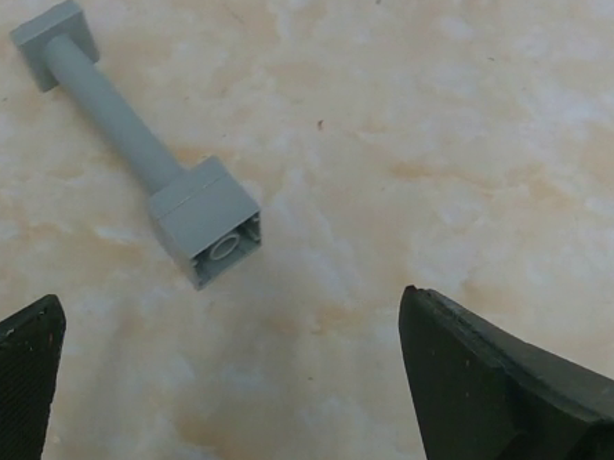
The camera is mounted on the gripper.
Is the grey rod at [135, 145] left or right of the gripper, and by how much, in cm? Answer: 4.1 cm left.
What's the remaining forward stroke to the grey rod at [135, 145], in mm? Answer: 92 mm.
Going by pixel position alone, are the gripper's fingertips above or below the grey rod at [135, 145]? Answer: Below.
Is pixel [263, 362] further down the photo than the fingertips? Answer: Yes.
